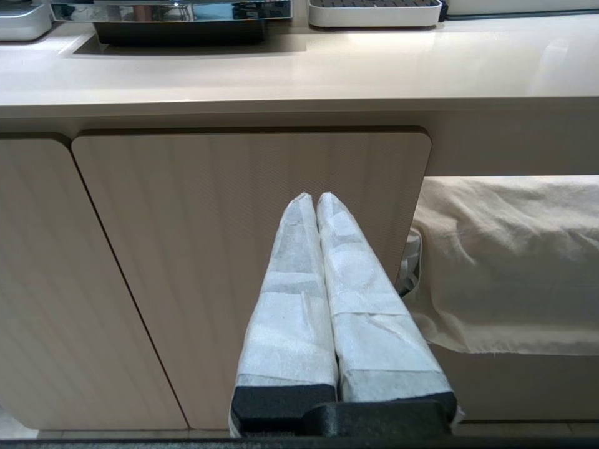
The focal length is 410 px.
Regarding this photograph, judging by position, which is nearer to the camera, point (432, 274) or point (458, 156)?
point (458, 156)

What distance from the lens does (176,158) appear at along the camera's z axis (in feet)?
1.490

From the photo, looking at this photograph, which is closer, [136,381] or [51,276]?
[51,276]

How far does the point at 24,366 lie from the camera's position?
0.766 meters

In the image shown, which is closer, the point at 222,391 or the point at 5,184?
the point at 5,184

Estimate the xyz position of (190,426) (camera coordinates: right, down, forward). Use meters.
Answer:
(-0.268, 0.498, 0.974)

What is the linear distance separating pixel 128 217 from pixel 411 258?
48.3 centimetres

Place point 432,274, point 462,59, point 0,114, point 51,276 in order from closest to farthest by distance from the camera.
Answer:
point 0,114
point 462,59
point 51,276
point 432,274

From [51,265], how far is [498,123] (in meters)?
0.618

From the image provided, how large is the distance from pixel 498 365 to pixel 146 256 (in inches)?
28.27

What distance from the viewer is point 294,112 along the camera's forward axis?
1.420ft

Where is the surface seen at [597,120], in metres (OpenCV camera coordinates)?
(0.327, -0.114, 0.456)

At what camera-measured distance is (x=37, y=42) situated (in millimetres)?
556

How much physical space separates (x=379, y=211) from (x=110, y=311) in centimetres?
46.2

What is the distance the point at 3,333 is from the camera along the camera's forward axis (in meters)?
0.690

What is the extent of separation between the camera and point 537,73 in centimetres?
47.7

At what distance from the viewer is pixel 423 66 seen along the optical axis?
0.492 meters

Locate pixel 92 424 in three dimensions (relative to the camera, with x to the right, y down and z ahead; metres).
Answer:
(-0.508, 0.492, 0.956)

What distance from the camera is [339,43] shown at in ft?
1.809

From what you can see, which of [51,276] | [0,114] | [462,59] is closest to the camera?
[0,114]

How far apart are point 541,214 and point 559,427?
2.106 ft

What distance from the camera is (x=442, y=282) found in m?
0.767

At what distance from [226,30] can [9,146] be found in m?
0.299
